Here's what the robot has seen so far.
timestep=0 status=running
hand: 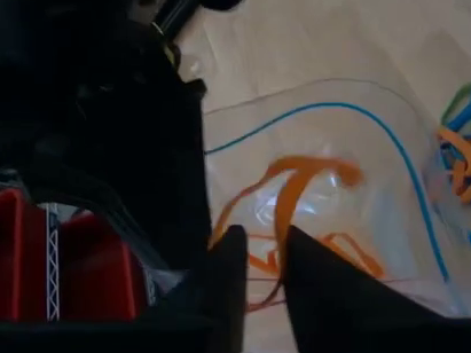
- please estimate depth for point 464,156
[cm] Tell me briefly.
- It's about 23.1 centimetres away.
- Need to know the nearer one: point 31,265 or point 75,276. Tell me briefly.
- Going with point 31,265.
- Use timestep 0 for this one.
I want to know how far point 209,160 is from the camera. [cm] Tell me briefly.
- The camera is 46.2 centimetres from point 209,160.
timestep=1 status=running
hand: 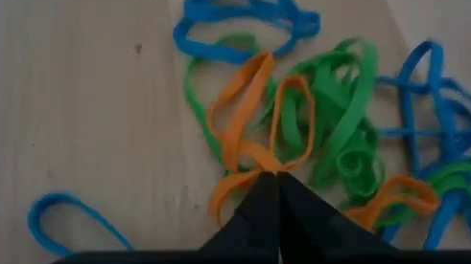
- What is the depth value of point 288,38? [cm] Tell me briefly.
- Roughly 16.2 centimetres.
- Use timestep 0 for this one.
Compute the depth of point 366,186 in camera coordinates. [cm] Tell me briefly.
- It's roughly 30.8 centimetres from the lens.
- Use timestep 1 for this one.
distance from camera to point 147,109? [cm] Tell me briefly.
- About 13.8 centimetres.
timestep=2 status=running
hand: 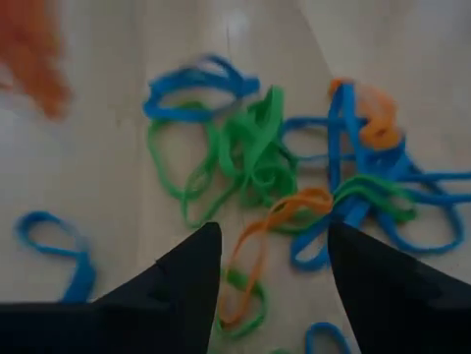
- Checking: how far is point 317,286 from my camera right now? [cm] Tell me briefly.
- About 13.8 centimetres.
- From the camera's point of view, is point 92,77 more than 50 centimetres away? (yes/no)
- no
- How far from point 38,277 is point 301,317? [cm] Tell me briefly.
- It comes to 12.2 centimetres.
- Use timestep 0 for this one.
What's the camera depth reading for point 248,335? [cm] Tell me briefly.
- Roughly 36.9 centimetres from the viewpoint.
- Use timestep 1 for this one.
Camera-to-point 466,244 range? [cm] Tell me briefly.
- The camera is 12.8 centimetres from point 466,244.
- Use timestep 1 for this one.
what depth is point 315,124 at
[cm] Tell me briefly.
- Point 315,124 sits about 13.3 centimetres away.
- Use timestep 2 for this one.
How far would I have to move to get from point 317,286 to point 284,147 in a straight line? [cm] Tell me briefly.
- Best guess: 7.3 centimetres.
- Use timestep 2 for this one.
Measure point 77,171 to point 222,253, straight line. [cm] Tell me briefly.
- My estimate is 10.0 centimetres.
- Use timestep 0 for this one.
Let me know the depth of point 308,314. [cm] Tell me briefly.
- Close to 7.9 centimetres.
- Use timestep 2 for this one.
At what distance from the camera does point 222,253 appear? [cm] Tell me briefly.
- 15.1 centimetres, roughly.
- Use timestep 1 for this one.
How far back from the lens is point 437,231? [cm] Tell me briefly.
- The depth is 12.3 centimetres.
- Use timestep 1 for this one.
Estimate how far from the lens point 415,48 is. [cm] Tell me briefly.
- 15.6 centimetres from the camera.
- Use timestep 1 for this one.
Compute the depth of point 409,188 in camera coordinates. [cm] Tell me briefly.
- It's roughly 12.0 centimetres from the lens.
